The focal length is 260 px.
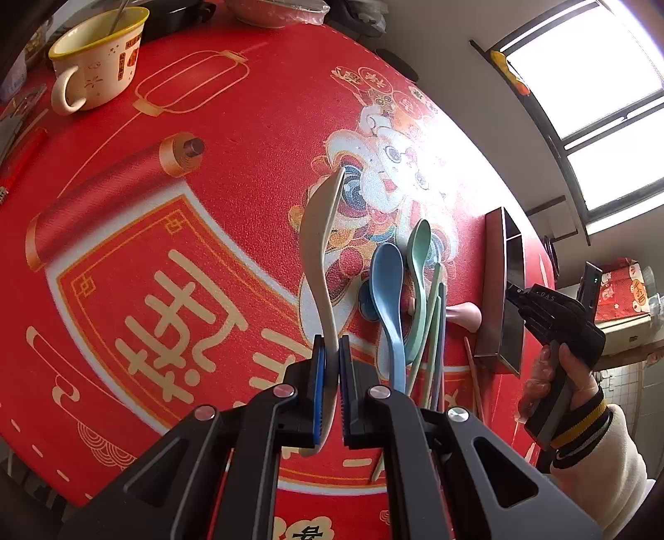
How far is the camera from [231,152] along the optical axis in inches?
7.34

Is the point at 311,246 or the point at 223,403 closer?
the point at 311,246

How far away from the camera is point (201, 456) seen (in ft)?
0.146

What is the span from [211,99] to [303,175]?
12.8cm

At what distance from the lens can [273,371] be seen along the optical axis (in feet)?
0.538

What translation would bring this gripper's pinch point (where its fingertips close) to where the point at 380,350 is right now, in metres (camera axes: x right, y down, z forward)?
(0.044, 0.029, 0.080)

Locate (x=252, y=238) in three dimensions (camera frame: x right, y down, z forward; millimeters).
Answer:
(-56, -28, 180)

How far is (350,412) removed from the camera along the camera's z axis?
0.229 feet

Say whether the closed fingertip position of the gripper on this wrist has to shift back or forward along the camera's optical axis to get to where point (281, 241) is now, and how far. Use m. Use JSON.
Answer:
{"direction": "forward", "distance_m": 0.060}

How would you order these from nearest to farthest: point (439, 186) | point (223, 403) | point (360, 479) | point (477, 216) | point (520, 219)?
point (223, 403)
point (360, 479)
point (439, 186)
point (477, 216)
point (520, 219)

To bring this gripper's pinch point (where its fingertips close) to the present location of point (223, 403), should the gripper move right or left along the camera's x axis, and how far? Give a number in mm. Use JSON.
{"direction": "left", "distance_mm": 69}

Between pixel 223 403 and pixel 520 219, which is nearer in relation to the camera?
pixel 223 403

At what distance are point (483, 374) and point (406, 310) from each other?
0.576 feet

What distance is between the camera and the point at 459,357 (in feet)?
0.866

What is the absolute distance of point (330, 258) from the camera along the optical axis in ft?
0.684

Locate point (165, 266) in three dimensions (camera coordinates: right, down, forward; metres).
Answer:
(-0.109, -0.007, 0.145)

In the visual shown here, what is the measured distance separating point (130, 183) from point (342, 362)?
0.190m

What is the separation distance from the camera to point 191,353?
0.461ft

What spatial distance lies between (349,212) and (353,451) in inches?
8.30

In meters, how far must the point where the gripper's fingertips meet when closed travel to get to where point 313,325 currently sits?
0.058

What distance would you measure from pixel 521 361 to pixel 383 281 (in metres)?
0.268

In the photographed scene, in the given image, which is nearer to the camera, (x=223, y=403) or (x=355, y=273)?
(x=223, y=403)

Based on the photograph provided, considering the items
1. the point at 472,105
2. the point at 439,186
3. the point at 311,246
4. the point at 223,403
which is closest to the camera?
the point at 311,246

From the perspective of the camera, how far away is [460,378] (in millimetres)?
257

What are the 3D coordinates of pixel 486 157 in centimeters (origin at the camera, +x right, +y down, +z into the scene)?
(85.0, -64.8, 109.2)

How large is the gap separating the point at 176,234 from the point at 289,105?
0.610 ft

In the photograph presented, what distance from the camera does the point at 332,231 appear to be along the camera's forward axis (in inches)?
8.52
